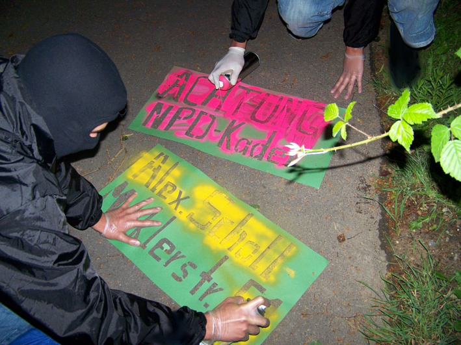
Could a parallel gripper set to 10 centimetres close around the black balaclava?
no
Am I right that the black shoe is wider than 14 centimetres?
no
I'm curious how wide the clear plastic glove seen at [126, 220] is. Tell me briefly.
11.9 centimetres
